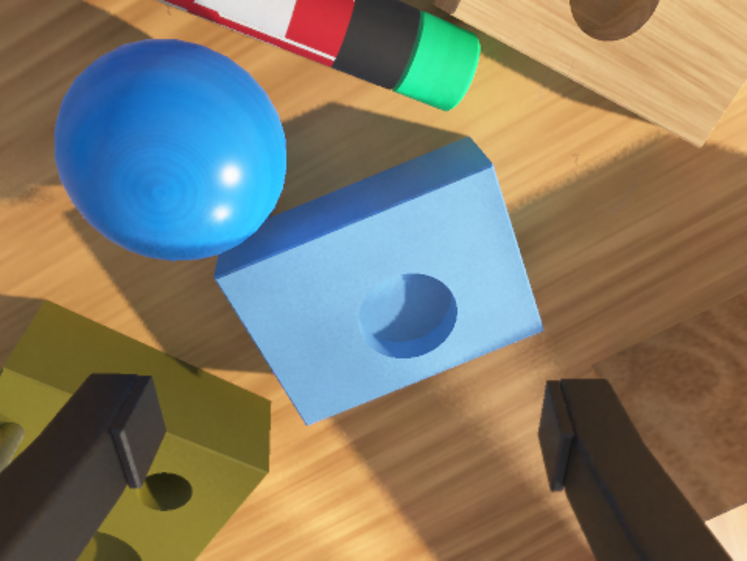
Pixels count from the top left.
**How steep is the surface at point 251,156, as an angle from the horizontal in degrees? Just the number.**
49

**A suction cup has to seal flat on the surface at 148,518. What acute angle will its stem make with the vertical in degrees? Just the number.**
1

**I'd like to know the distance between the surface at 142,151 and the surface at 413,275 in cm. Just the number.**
7

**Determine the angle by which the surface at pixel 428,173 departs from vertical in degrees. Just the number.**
0

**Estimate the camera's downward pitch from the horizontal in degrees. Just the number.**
60

